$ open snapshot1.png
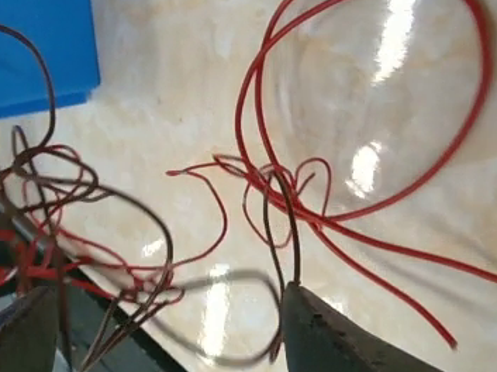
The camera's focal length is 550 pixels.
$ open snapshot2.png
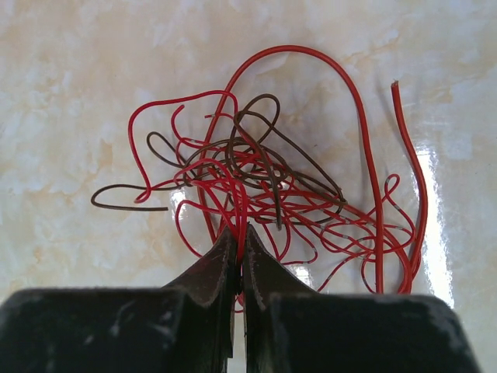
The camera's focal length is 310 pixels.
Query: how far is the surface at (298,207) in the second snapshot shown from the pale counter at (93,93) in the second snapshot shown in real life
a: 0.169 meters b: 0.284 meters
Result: a: 0.169 meters
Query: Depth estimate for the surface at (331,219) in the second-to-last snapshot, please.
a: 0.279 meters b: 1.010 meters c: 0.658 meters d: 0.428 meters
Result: a: 0.279 meters
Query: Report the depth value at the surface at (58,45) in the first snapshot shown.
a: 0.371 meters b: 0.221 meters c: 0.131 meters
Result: a: 0.371 meters
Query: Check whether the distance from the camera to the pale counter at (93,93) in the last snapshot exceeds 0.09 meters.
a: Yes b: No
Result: a: Yes
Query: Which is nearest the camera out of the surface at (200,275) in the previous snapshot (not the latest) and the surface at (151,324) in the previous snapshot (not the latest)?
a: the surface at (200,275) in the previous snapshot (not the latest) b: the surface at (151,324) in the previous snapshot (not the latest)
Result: a: the surface at (200,275) in the previous snapshot (not the latest)
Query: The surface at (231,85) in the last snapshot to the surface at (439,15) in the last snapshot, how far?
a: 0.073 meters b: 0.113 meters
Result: b: 0.113 meters
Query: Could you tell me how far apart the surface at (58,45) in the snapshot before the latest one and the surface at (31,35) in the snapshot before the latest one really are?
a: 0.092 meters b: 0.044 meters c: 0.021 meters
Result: c: 0.021 meters
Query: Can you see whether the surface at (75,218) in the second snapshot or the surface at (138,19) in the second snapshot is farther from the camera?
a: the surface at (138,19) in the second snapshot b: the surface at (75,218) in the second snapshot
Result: b: the surface at (75,218) in the second snapshot
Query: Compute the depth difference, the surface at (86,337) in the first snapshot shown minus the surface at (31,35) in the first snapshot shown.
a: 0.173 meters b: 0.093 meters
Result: a: 0.173 meters
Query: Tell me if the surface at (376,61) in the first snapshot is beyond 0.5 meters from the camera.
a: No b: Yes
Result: a: No
